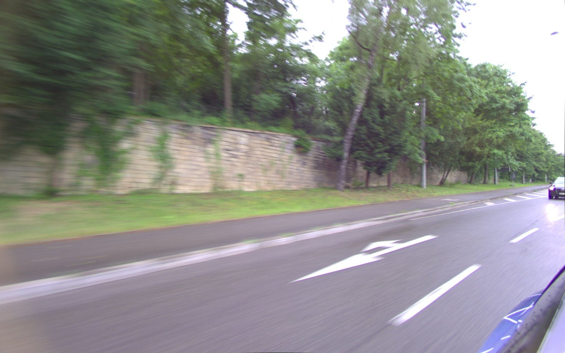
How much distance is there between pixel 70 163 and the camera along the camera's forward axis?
1001cm

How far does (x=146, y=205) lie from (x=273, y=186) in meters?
7.91

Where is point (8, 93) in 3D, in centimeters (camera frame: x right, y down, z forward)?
(-631, -179, 680)

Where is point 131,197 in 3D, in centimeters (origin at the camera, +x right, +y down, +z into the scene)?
(-522, 82, 1033)

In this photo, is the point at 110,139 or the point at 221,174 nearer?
the point at 110,139

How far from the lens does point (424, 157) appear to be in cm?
2464

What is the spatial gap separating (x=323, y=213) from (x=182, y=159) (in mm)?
6648

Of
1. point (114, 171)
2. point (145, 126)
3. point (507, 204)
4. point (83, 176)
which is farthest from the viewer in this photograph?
point (507, 204)

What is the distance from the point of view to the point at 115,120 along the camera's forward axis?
10.9m

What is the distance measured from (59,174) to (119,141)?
2.19 m

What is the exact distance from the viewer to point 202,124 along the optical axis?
13.3m

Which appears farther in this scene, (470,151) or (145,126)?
(470,151)

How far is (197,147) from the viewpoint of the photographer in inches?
520

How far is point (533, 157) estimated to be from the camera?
52.4 m

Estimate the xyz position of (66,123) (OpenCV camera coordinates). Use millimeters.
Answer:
(-6364, -1425, 8738)

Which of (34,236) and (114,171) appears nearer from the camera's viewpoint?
(34,236)

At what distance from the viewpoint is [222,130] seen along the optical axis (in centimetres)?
1406

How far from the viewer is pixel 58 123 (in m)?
8.59

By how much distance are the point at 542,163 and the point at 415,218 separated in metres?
67.2

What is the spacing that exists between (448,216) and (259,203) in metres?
7.15

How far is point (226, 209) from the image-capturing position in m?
10.1

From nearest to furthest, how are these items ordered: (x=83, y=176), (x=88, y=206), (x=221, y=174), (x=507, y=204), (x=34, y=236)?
(x=34, y=236) < (x=88, y=206) < (x=83, y=176) < (x=221, y=174) < (x=507, y=204)

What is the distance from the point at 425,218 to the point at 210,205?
771 centimetres
